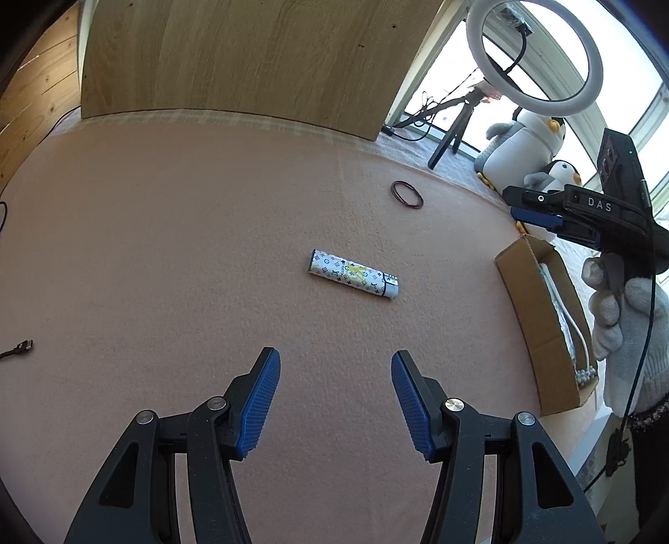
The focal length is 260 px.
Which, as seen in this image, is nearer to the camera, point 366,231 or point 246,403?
point 246,403

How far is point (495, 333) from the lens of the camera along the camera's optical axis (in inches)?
10.44

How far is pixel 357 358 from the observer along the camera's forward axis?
0.19 metres

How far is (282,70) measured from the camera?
10.58 inches

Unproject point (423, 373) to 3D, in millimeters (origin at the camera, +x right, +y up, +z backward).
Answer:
(77, -76, -207)

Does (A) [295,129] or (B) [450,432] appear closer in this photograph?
(B) [450,432]

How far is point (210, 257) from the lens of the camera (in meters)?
0.19

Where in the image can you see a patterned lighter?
(353,274)

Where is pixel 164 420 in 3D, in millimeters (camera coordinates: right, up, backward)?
(-59, -46, -65)

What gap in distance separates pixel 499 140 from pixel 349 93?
388mm

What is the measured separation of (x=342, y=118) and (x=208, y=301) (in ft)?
1.12

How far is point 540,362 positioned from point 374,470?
0.27 meters

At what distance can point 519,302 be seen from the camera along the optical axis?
0.29 m

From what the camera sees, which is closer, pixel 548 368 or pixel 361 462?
pixel 361 462

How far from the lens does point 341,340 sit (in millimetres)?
197

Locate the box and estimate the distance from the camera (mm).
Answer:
(540, 318), 259 mm

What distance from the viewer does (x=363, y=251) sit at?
24.9 centimetres

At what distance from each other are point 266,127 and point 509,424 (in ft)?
1.31

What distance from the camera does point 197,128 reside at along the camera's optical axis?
26.5 cm
